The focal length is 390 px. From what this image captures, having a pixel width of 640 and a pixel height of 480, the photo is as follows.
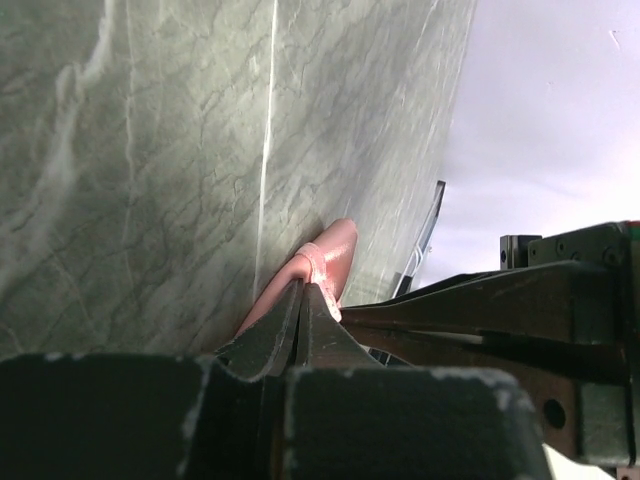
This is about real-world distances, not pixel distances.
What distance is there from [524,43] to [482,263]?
37.5 centimetres

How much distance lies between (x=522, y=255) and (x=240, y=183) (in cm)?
13.2

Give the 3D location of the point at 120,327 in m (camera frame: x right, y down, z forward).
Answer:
(-0.040, 0.017, 0.079)

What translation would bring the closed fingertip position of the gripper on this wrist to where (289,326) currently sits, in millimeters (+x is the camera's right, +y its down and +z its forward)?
(-1, 3, -53)

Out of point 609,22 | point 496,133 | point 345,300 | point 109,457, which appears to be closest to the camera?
point 109,457

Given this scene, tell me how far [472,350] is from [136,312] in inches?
4.10

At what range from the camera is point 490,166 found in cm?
56.9

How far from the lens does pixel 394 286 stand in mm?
466

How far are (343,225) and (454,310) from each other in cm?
6.1

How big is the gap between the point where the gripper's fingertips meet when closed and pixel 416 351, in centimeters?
4.9

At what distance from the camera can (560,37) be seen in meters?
0.427

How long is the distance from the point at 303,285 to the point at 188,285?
0.157 ft

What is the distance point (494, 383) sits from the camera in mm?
33

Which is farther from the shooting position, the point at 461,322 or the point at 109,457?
the point at 461,322

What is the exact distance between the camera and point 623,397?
94 millimetres

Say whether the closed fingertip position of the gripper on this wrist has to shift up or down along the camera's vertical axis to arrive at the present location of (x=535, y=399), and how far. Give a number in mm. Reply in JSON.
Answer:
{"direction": "down", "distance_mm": 26}

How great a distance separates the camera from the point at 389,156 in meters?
0.247

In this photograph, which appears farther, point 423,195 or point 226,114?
point 423,195

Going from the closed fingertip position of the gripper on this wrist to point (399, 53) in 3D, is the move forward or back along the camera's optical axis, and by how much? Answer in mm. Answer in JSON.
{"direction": "forward", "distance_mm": 50}

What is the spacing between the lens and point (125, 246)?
7.4 cm

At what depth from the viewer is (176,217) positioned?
0.277ft

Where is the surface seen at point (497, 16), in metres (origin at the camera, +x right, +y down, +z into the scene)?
(0.203, -0.257, 0.440)

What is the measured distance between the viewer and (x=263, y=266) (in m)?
0.130

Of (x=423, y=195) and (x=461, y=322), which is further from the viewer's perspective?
(x=423, y=195)

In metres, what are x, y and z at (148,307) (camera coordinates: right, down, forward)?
(-0.037, 0.014, 0.085)

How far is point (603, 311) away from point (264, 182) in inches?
3.74

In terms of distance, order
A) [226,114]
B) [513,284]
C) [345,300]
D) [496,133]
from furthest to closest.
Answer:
[496,133]
[345,300]
[513,284]
[226,114]
